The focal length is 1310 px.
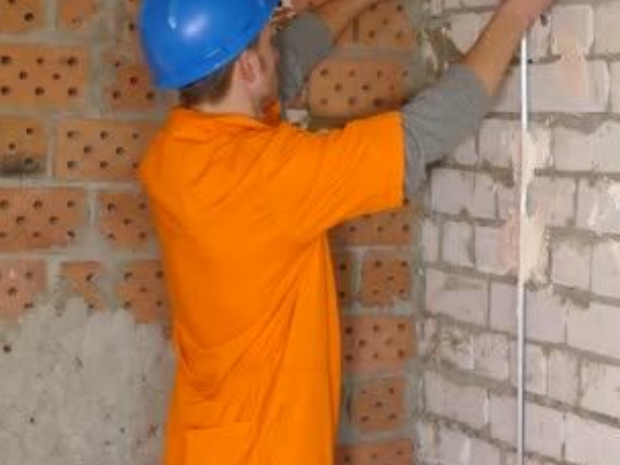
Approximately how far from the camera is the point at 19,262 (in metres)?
2.77

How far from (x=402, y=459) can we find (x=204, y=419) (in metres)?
0.78

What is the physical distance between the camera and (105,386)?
2.85 meters

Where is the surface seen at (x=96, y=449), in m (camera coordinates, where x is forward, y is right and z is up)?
(2.85, -0.46, -0.47)

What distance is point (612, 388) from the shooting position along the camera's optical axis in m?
2.47

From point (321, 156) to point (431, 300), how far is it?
89cm

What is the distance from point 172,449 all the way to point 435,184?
906mm

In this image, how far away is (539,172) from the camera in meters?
2.67

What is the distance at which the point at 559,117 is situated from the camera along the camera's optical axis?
260cm

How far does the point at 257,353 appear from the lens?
2.50m

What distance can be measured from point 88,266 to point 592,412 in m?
1.10

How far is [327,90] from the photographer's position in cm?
304

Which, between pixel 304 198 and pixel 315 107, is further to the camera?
pixel 315 107

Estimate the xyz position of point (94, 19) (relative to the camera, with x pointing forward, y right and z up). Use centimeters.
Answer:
(280, -46, 45)

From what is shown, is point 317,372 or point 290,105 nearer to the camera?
point 317,372

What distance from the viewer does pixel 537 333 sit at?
269cm

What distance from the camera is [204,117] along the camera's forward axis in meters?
2.47

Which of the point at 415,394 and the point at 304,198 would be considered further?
the point at 415,394

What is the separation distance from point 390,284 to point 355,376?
0.23 metres

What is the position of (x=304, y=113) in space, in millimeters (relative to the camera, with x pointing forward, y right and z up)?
(3021, -11, 275)

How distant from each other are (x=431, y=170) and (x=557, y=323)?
24.0 inches
